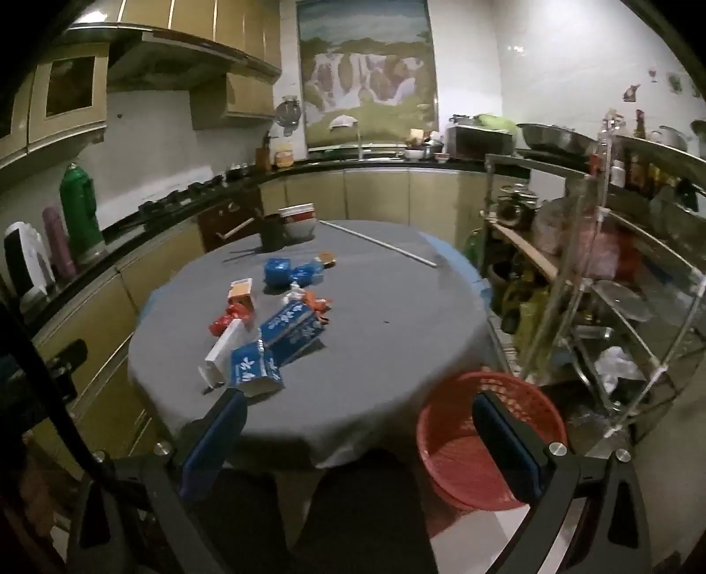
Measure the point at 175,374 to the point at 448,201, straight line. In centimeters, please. 175.3 cm
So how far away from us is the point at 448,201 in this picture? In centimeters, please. 161.3 cm
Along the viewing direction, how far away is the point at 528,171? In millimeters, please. 1413 mm
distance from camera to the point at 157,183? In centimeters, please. 115.3 cm
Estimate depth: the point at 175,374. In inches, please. 14.9 in
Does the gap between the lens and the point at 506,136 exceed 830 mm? yep
